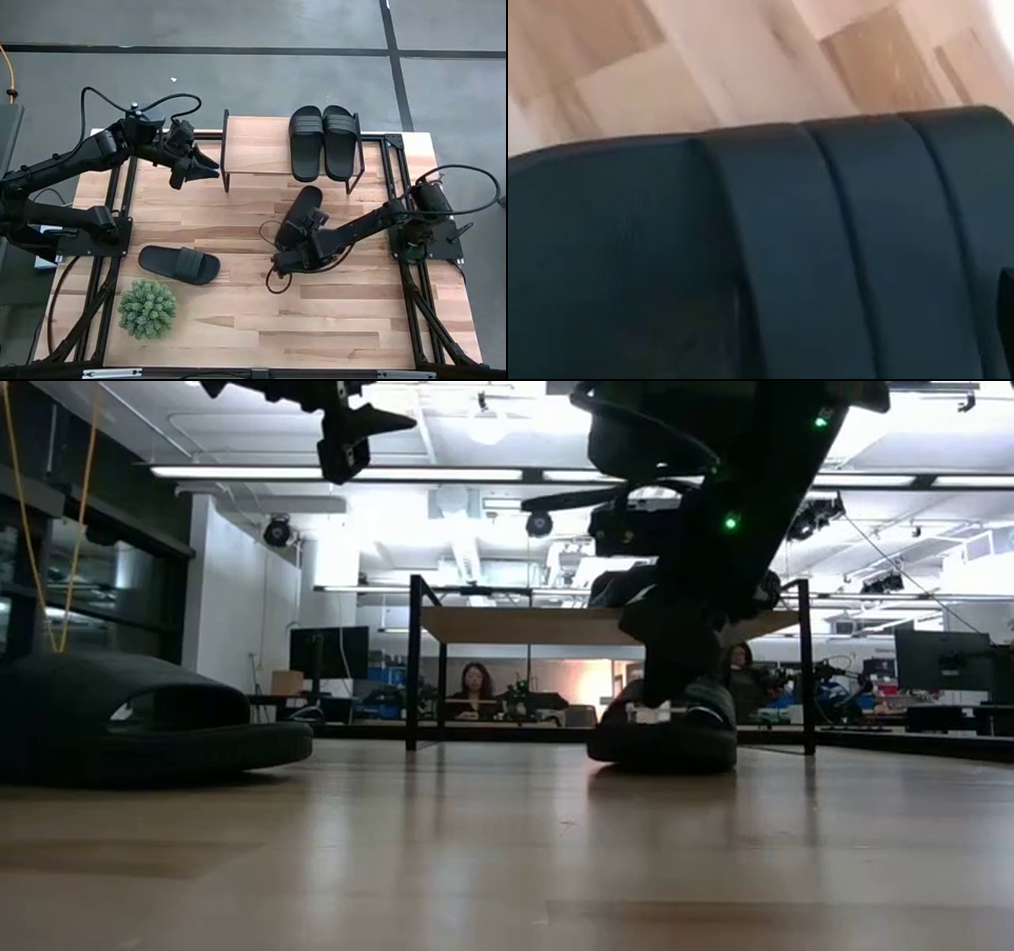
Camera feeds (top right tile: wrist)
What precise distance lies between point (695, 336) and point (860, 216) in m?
0.048

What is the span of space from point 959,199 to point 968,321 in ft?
0.083

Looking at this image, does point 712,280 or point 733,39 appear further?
point 733,39

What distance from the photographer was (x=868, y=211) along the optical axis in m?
0.113

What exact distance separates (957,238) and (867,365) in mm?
32

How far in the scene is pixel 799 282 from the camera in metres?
0.108

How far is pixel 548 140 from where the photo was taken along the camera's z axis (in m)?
0.149

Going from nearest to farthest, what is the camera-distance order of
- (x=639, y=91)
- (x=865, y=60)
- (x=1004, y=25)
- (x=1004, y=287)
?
(x=1004, y=287), (x=639, y=91), (x=865, y=60), (x=1004, y=25)

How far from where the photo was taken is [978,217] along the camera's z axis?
0.382ft

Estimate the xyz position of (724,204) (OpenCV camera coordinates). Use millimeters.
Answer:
(-7, 3, 117)

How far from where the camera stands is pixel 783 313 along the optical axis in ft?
0.348

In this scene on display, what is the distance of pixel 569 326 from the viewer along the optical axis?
0.377 feet

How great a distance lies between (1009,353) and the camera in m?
0.096

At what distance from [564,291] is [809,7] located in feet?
0.398

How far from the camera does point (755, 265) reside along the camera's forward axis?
10.7 centimetres

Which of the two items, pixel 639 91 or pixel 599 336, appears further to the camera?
pixel 639 91

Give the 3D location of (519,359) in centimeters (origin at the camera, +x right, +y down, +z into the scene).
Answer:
(-4.6, 3.2, 11.3)

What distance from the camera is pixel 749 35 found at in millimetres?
178

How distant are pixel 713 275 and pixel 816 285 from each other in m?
0.021

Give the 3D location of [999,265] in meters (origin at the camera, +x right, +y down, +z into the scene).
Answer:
(0.051, 0.016, 0.115)

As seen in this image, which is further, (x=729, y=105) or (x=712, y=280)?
(x=729, y=105)

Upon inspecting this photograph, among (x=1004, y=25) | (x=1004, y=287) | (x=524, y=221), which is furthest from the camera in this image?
(x=1004, y=25)

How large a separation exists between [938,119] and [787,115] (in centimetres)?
6.2
